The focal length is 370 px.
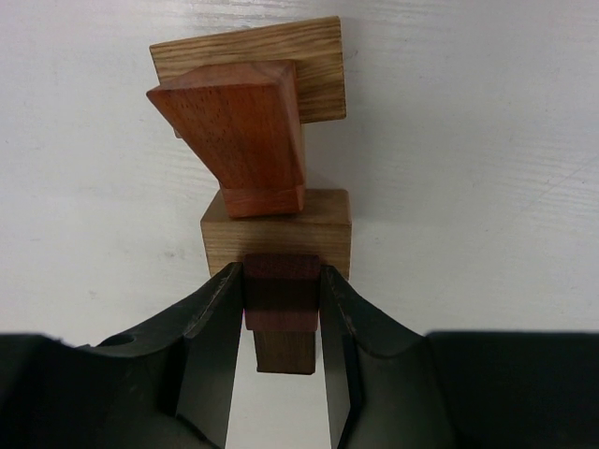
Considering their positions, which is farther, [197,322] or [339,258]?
[339,258]

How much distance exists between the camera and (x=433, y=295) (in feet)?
0.62

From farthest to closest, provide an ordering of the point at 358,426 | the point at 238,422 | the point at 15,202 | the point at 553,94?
the point at 238,422 > the point at 15,202 > the point at 553,94 > the point at 358,426

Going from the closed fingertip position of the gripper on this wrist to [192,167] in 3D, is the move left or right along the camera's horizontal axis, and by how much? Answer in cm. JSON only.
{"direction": "left", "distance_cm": 4.1}

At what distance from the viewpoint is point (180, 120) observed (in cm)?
8.5

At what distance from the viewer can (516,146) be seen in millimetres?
147

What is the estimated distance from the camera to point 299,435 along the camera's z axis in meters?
0.27

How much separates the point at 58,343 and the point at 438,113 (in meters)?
0.14

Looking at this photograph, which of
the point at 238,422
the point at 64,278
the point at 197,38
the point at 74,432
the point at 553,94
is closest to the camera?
the point at 74,432

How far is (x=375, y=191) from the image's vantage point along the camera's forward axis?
162 millimetres

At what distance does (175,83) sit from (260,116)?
0.02 meters

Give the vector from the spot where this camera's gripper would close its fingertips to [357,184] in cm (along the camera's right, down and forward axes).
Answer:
(3.3, -3.7, 1.2)

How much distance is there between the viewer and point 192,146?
9.9cm

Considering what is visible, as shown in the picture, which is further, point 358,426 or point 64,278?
point 64,278

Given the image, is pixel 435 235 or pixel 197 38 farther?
pixel 435 235

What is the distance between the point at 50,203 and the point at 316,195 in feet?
0.43

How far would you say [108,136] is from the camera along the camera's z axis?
158mm

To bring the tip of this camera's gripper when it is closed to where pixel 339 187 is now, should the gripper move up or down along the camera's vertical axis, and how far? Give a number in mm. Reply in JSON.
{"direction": "up", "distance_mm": 36}

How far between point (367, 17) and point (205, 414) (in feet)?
0.44

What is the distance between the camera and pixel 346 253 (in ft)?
0.48

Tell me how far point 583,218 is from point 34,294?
0.951 feet

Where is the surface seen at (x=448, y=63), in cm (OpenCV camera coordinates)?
(5.6, -6.2, 13.3)

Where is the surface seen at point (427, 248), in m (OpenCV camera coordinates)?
(0.063, 0.009, 0.175)

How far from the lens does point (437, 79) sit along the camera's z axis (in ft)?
0.45

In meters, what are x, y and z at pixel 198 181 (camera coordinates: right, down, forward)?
(-0.044, -0.023, 0.166)

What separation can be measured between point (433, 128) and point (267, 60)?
74 millimetres

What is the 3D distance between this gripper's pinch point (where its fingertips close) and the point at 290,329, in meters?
0.03
